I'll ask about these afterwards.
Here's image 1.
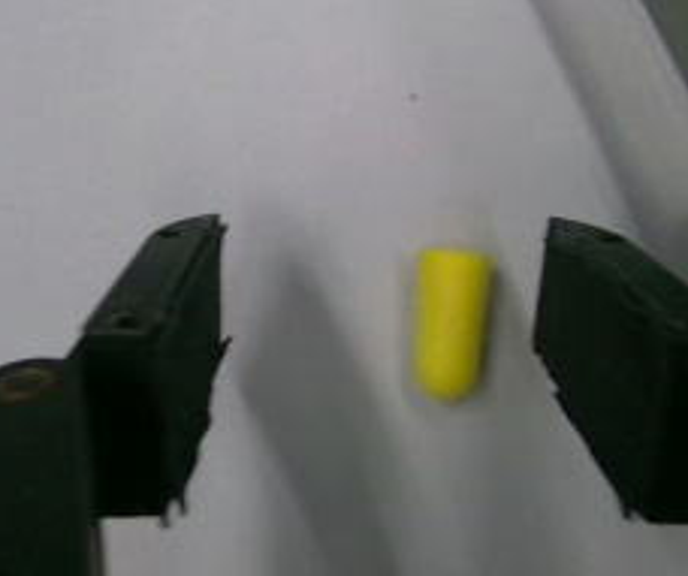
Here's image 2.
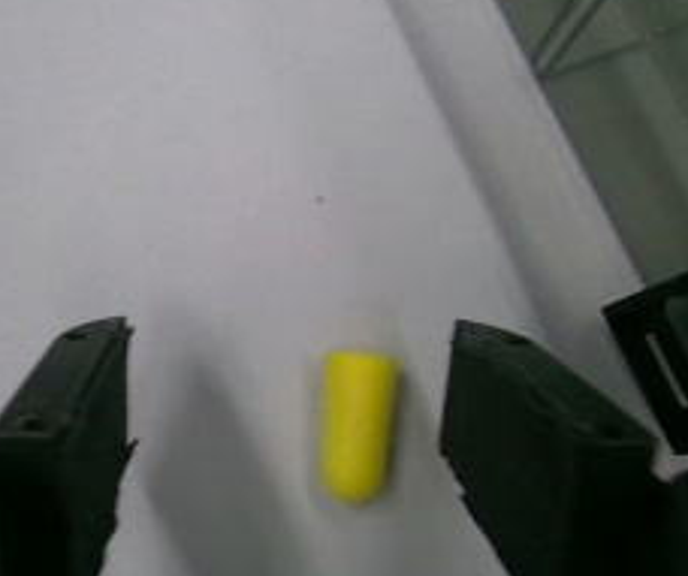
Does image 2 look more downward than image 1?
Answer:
No.
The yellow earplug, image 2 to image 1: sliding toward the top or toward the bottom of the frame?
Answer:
Toward the top.
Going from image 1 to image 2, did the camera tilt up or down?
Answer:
Up.
